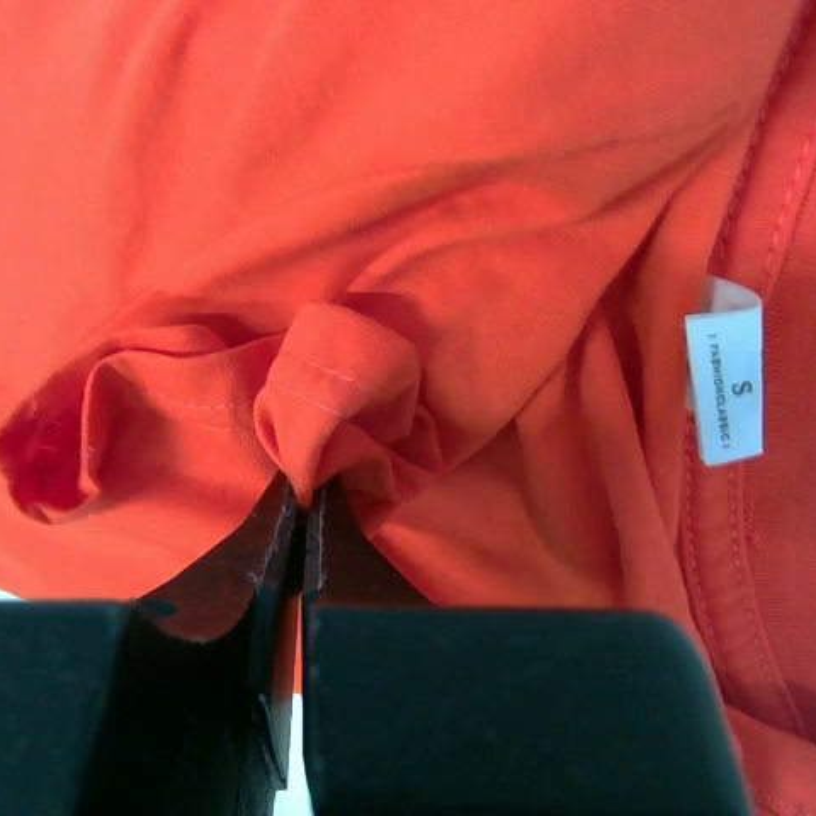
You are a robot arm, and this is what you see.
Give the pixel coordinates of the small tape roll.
This photo doesn't show any small tape roll.
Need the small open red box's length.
I'd need a view that shows the small open red box, and this one doesn't.
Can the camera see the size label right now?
Yes
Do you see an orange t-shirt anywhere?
Yes
